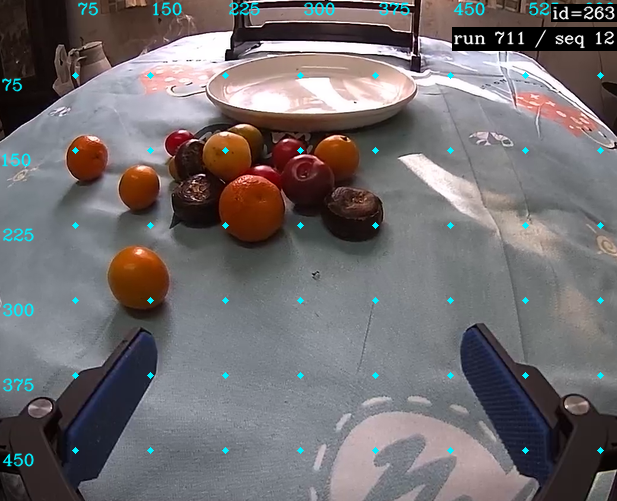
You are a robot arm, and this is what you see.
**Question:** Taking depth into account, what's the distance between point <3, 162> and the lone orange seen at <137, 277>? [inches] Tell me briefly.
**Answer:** Best guess: 15.1 inches.

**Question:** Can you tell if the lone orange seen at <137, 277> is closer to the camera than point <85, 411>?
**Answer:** Nope.

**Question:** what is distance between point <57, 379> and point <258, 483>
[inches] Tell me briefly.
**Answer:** About 4.9 inches apart.

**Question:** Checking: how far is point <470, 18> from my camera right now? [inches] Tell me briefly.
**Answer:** 38.3 inches, roughly.

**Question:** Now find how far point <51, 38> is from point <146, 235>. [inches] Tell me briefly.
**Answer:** Estimated: 65.2 inches.

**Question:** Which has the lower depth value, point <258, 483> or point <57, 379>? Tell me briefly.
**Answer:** Point <258, 483>, it seems.

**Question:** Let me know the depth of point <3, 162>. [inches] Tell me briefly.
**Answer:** Somewhere near 14.0 inches.

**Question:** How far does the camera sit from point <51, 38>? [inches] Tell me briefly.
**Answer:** Point <51, 38> sits about 44.7 inches away.

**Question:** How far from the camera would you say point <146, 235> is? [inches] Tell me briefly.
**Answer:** About 9.9 inches.

